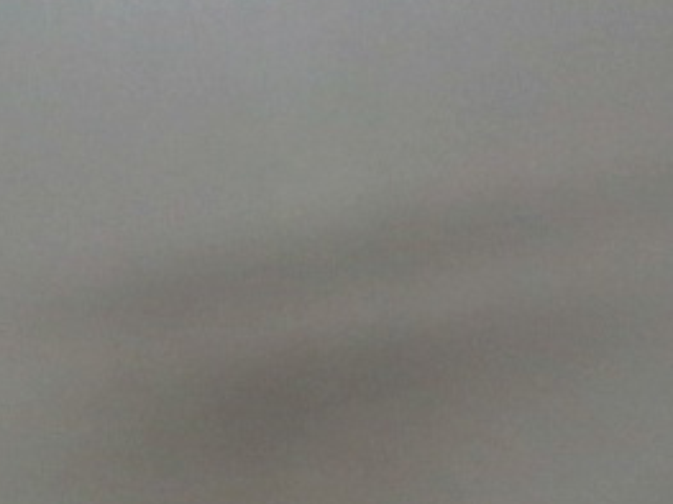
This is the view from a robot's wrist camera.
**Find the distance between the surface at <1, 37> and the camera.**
22.3in

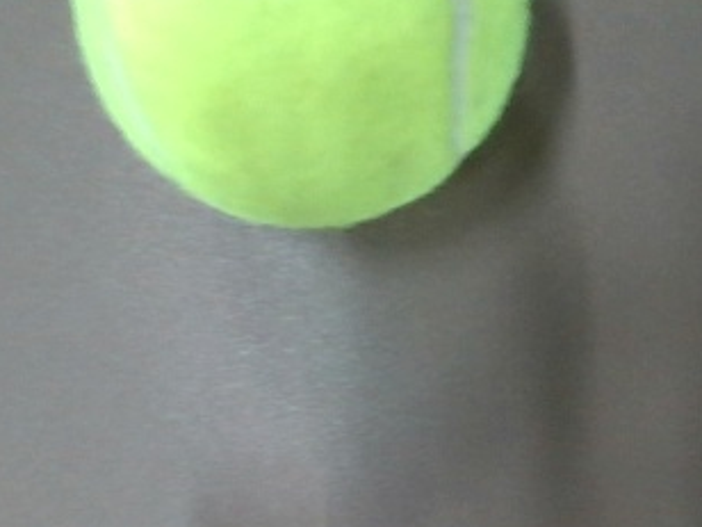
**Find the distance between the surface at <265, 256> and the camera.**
6.3in

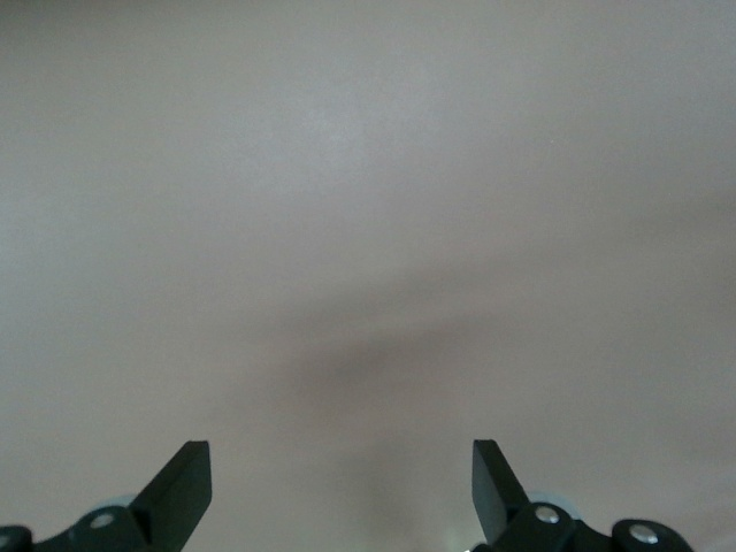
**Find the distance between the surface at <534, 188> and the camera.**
22.3in

